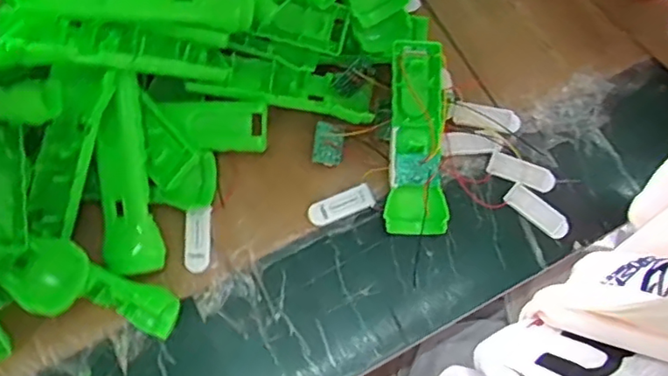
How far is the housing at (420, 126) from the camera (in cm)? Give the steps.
Edges: (417, 41), (415, 234)
Physical size ≈ 16.5 cm
Size in pixels = √((417 - 415)² + (234 - 41)²) = 193 px
Focal length ≈ 590 px
Depth = focal length · physical size / size in pixels = 590 · 16.5 / 193 = 50.4 cm
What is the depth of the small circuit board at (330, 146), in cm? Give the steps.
Edges: (327, 121), (327, 167)
Physical size ≈ 4.0 cm
Size in pixels = 167 - 121 = 46 px
Depth = focal length · physical size / size in pixels = 590 · 4.0 / 46 = 51.3 cm
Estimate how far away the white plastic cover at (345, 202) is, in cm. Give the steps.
Edges: (308, 220), (372, 193)
Physical size ≈ 5.9 cm
Size in pixels = √((372 - 308)² + (220 - 193)²) = 69 px
Depth = focal length · physical size / size in pixels = 590 · 5.9 / 69 = 50.4 cm
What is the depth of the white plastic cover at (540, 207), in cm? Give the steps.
Edges: (508, 190), (567, 234)
Physical size ≈ 6.3 cm
Size in pixels = √((567 - 508)² + (234 - 190)²) = 74 px
Depth = focal length · physical size / size in pixels = 590 · 6.3 / 74 = 50.2 cm
